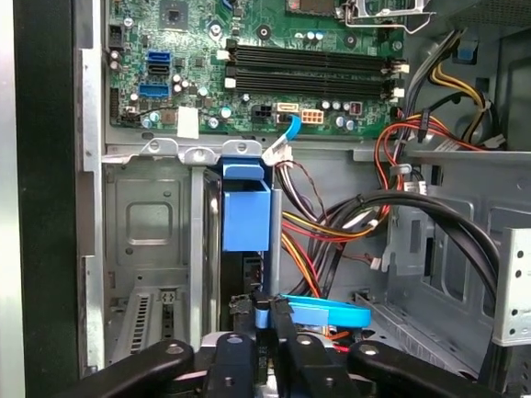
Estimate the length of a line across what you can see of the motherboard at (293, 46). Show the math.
Actual size ≈ 24.7 cm
Endpoints: (107, 46), (402, 46)
Apparent size = 402 - 107 = 295 px
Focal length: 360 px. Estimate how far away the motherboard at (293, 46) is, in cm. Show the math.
Distance = focal length · actual size / apparent size = 360 · 24.7 / 295 = 30.1 cm
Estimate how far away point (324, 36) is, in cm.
30.5
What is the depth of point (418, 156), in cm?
29.5
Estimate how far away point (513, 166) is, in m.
0.21
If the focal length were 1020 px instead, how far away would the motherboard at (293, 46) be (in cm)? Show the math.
Distance = focal length · actual size / apparent size = 1020 · 24.7 / 295 = 85.4 cm
